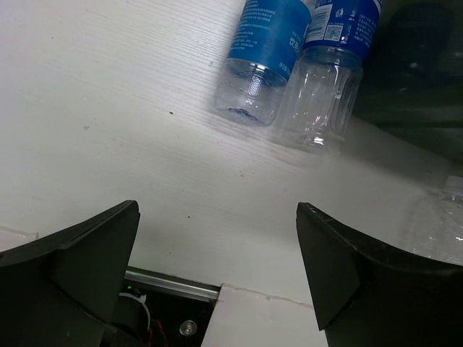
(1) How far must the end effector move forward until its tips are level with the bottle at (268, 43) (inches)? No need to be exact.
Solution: 6 in
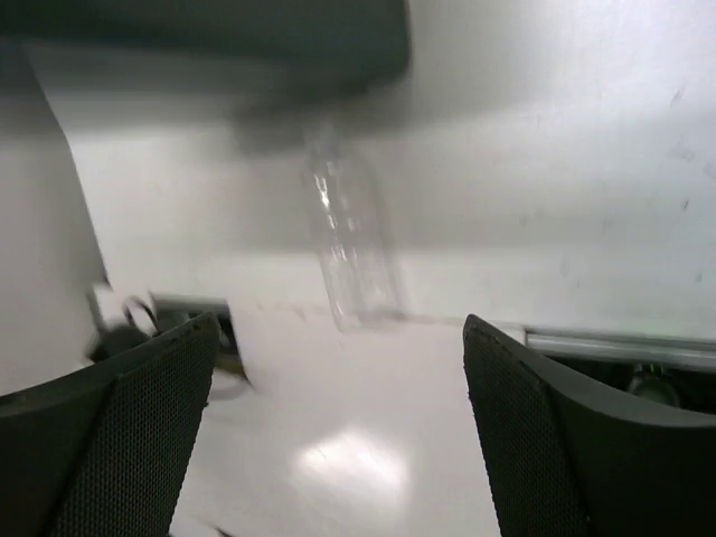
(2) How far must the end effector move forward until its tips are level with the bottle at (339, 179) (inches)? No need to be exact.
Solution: 11 in
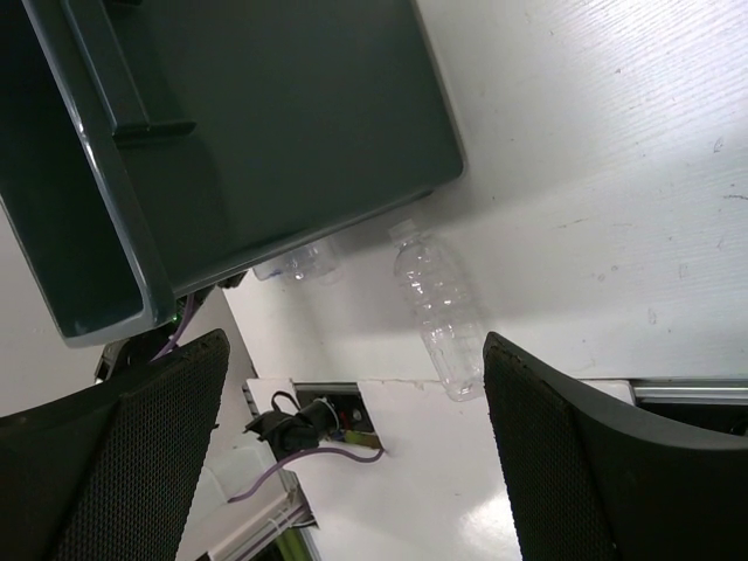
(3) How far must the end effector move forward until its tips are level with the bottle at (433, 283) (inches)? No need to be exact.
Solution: 10 in
